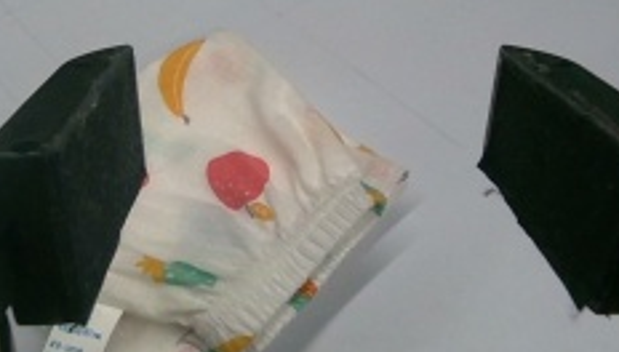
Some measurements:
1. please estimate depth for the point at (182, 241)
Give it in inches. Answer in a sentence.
It's roughly 9.0 inches from the lens.
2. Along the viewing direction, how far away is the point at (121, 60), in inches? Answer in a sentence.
The point at (121, 60) sits about 3.9 inches away.
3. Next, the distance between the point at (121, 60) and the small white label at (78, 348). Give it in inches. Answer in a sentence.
I get 5.2 inches.
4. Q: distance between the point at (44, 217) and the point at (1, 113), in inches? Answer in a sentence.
It's about 9.4 inches.
